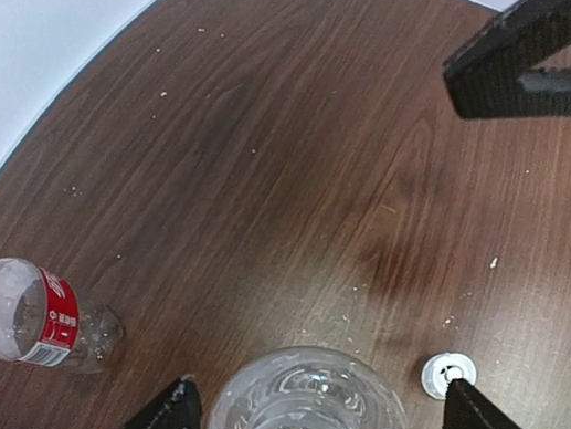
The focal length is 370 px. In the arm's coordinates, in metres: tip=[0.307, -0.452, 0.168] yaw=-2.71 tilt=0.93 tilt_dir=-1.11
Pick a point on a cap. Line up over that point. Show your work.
Cap: pixel (444, 367)
Where the gripper would land: (331, 398)
Gap right in the picture ≈ 0.075 m
Gap up in the picture ≈ 0.016 m
Picture right, in the arm's axes = (cos(yaw), sin(yaw)) = (cos(-2.71), sin(-2.71)) = (-0.908, -0.418)
Picture up, in the arm's axes = (-sin(yaw), cos(yaw)) = (0.418, -0.908)
Move = gap right * picture right + gap up * picture up = 0.075 * (-0.908, -0.418) + 0.016 * (0.418, -0.908) = (-0.061, -0.046) m
New position = tip + move = (0.307, -0.452) + (-0.061, -0.046) = (0.246, -0.498) m
Distance to move = sqrt((-0.061)^2 + (-0.046)^2) = 0.076 m
Lined up already (within 0.02 m)? 0.076 >= 0.02, so no
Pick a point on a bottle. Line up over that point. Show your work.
Bottle: pixel (24, 313)
Where the gripper would land: (331, 398)
Gap right in the picture ≈ -0.161 m
Gap up in the picture ≈ 0.024 m
Picture right, in the arm's axes = (cos(yaw), sin(yaw)) = (cos(-2.71), sin(-2.71)) = (-0.908, -0.418)
Picture up, in the arm's axes = (-sin(yaw), cos(yaw)) = (0.418, -0.908)
Move = gap right * picture right + gap up * picture up = -0.161 * (-0.908, -0.418) + 0.024 * (0.418, -0.908) = (0.156, 0.046) m
New position = tip + move = (0.307, -0.452) + (0.156, 0.046) = (0.463, -0.406) m
Distance to move = sqrt(0.156^2 + 0.046^2) = 0.163 m
Lined up already (within 0.02 m)? 0.163 >= 0.02, so no
